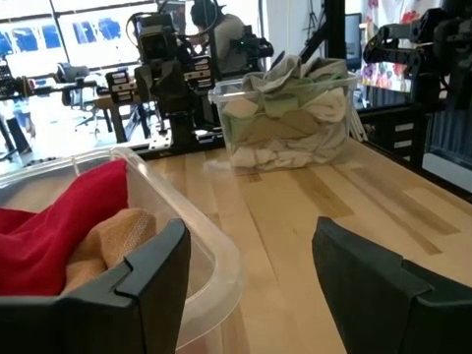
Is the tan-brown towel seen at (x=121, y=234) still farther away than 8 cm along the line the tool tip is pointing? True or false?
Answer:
True.
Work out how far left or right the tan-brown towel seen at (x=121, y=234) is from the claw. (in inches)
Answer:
3 in to the left.
